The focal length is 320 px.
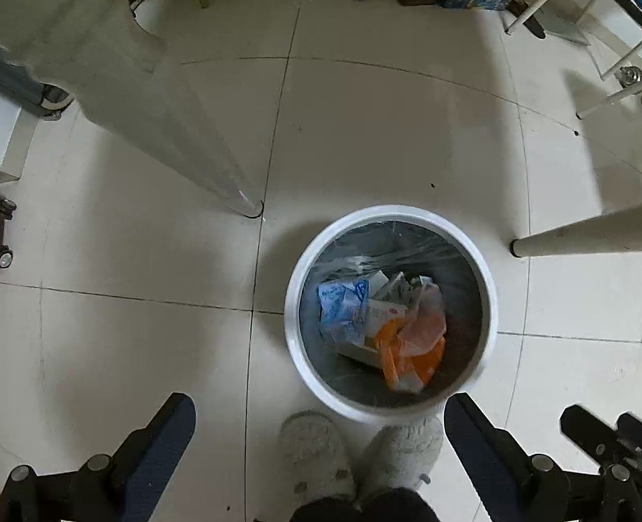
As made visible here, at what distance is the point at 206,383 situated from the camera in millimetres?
652

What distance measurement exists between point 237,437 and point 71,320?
55.5 centimetres

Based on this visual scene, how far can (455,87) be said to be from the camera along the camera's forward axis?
0.729 m

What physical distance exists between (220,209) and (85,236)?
1.338ft

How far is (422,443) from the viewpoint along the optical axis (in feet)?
1.911

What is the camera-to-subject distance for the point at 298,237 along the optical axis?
689 millimetres

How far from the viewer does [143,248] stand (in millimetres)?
686

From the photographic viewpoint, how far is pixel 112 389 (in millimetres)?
642

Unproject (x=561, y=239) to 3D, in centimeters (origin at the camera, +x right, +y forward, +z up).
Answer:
(43.3, 45.7, 5.4)

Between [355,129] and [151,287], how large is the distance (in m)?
0.609

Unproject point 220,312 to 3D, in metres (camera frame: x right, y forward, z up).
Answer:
(-0.223, 0.671, -0.110)

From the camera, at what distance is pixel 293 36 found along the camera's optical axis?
0.750 meters

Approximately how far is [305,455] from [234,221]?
1.768ft

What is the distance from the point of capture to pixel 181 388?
64.9 cm

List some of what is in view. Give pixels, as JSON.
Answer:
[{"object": "round white trash bin", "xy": [299, 336]}, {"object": "orange snack bag", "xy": [411, 357]}, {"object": "blue bag", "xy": [341, 308]}]
